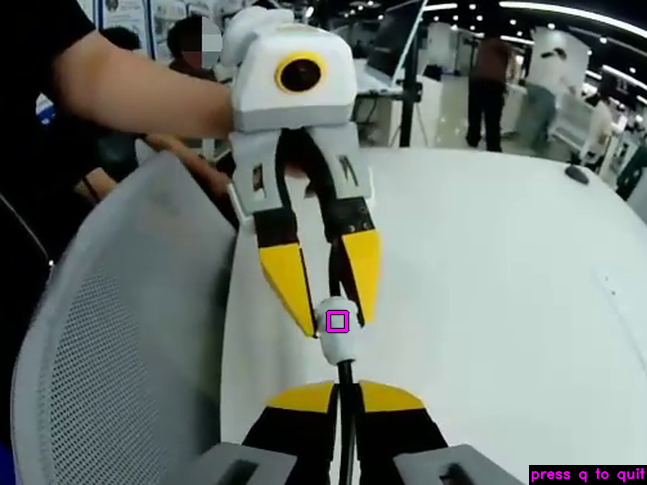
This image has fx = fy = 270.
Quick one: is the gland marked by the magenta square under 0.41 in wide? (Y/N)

N

